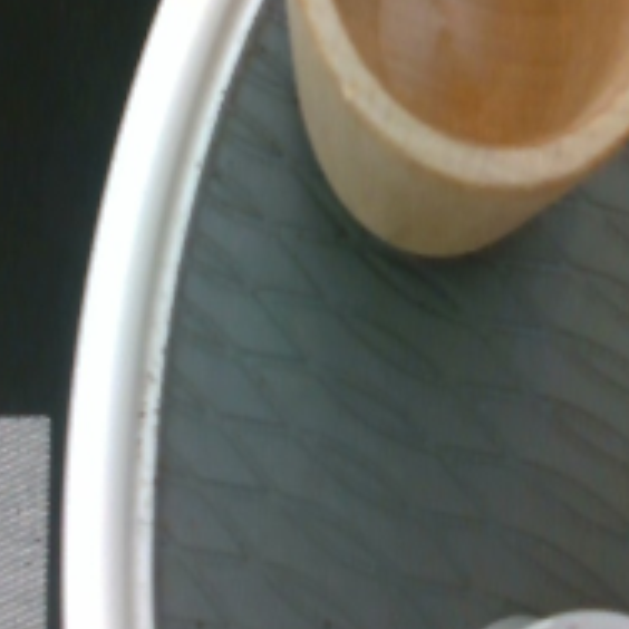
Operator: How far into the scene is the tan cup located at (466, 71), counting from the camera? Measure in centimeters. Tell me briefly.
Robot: The depth of the tan cup located at (466, 71) is 16.0 cm.
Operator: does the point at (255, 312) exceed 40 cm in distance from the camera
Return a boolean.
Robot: false
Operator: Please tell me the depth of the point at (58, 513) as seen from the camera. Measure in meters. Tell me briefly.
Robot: The range from the camera to the point at (58, 513) is 0.352 m.
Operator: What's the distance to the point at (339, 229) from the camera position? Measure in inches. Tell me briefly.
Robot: In this image, the depth of the point at (339, 229) is roughly 7.0 in.
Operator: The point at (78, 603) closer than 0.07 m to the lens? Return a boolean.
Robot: false
